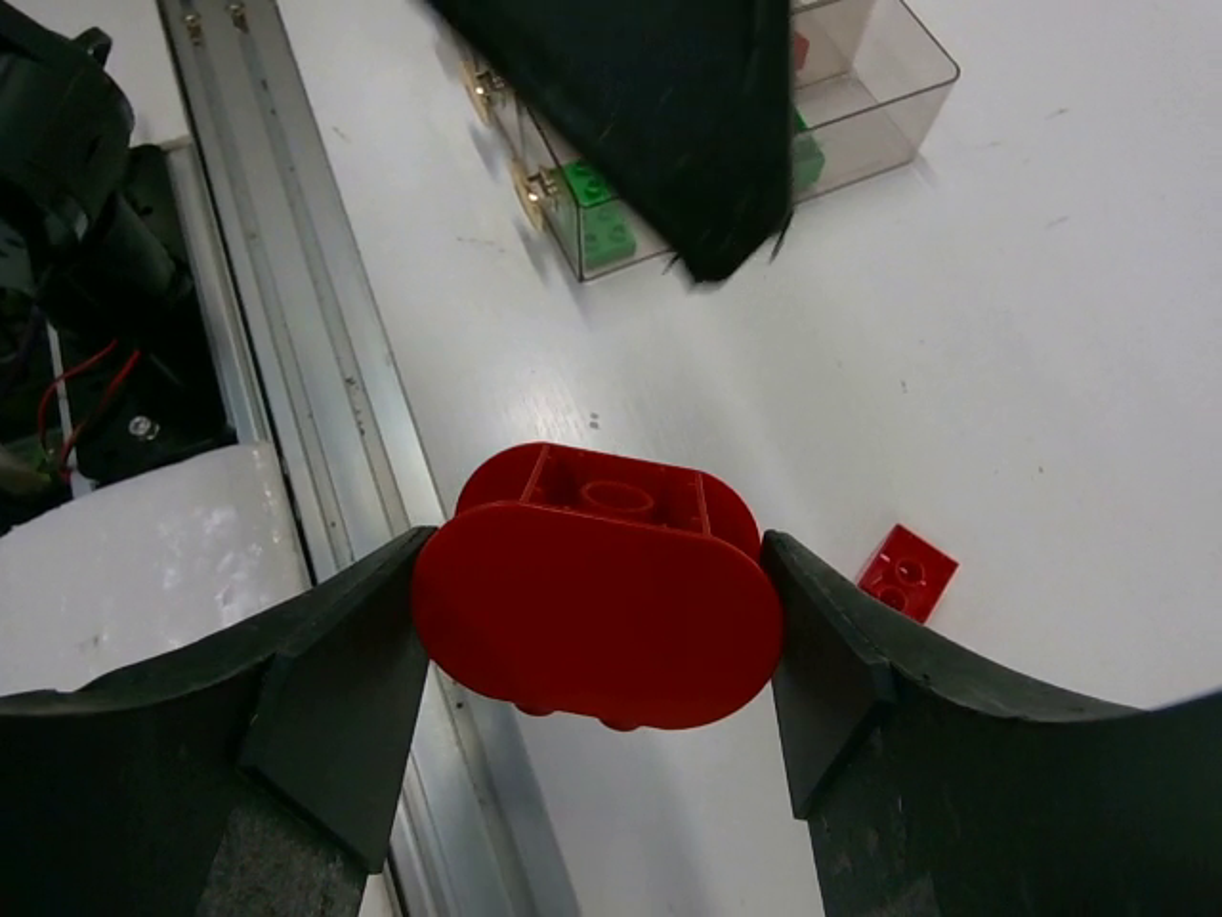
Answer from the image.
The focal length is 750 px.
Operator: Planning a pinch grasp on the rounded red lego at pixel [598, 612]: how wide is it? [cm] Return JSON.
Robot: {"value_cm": 6.0}
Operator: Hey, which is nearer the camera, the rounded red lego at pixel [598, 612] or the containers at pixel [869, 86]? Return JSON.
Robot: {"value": "rounded red lego"}
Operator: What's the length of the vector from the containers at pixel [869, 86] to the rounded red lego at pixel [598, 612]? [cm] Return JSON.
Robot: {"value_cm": 45.3}
